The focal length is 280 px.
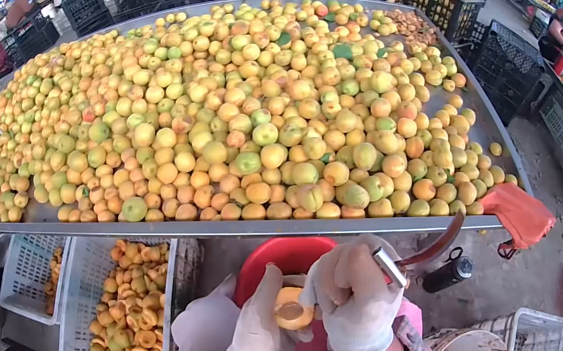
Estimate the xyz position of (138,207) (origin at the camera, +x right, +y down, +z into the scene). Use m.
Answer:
(-0.276, 0.055, 0.496)

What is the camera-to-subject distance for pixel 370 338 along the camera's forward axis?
191 mm

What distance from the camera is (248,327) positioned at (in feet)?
0.837

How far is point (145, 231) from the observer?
0.473 m

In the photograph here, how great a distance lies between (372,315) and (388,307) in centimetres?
1.4

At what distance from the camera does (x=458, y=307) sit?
0.776m

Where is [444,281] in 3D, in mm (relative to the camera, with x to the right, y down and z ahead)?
(487, 291, 691)

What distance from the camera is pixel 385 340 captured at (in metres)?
0.203

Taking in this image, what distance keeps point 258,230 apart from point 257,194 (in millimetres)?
69

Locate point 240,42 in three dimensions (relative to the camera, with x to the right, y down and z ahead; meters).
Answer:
(-0.102, -0.360, 0.692)

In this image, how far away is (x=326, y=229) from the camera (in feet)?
1.536

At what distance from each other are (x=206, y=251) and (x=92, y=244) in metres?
0.389

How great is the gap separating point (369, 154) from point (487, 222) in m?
0.301

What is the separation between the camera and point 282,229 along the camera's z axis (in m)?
0.474

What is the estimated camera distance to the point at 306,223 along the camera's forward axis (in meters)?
0.476

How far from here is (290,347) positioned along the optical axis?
281 mm
